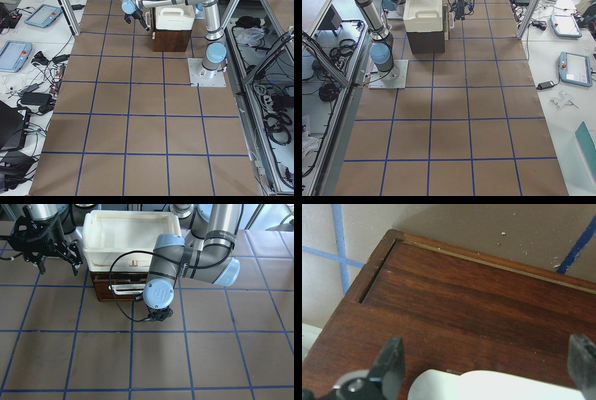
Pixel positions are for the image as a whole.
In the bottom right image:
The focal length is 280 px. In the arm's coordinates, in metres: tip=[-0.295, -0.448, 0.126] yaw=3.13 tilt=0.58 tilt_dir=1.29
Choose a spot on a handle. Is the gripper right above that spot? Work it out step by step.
Handle: pixel (497, 392)
Going straight down, the gripper lands at: (505, 215)
Error right in the image ≈ 0.011 m, ignoring height (the point only appears left of the landing spot because of the viewpoint)
Error up in the image ≈ -0.050 m
Image right, in the arm's axes = (cos(yaw), sin(yaw)) = (cos(3.13), sin(3.13)) = (-1.000, 0.012)
Image up, in the arm's axes = (-sin(yaw), cos(yaw)) = (-0.012, -1.000)
Move = error right × image right + error up × image up = 0.011 × (-1.000, 0.012) + (-0.050) × (-0.012, -1.000) = (-0.010, 0.050) m
New position = tip + move = (-0.295, -0.448) + (-0.010, 0.050) = (-0.305, -0.398) m
Distance to move = √((-0.010)² + 0.050²) = 0.051 m
Lined up (within 0.02 m)? 0.051 ≥ 0.02, so no
